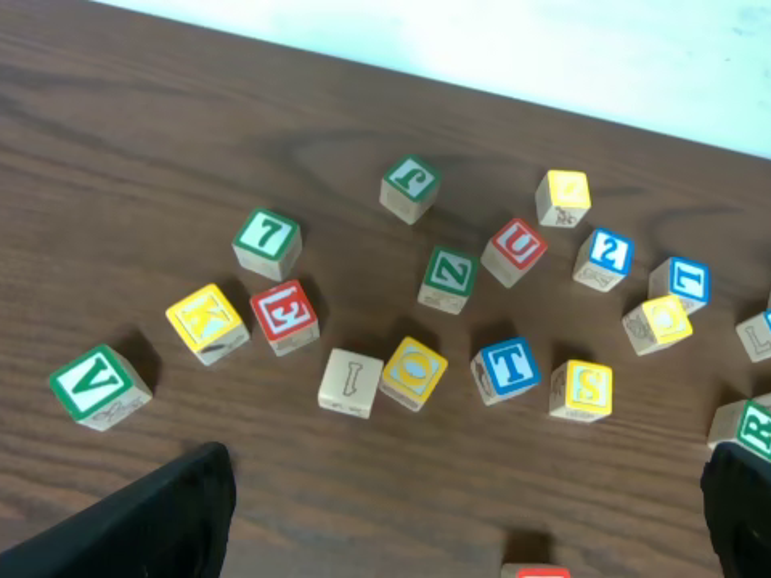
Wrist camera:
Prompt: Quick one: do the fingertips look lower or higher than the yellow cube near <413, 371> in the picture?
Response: In the picture, the fingertips appear lower than the yellow cube near <413, 371>.

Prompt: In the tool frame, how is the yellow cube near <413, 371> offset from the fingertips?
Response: The gripper should go 2.9 centimeters left, 10.2 centimeters down and 17.8 centimeters forward.

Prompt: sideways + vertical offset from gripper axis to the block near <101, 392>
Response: In the end effector's frame, pointing the fingers straight at the block near <101, 392> calls for a shift of 18.3 centimeters left and 9.0 centimeters down.

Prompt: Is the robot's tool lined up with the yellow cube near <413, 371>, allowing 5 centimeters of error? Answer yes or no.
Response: no

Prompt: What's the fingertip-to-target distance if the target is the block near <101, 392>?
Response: Around 24.8 centimeters, I'd say.

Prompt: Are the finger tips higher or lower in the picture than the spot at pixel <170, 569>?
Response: In the picture, the finger tips appear higher than the spot at pixel <170, 569>.

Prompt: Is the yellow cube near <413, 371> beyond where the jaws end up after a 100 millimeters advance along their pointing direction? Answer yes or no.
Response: yes

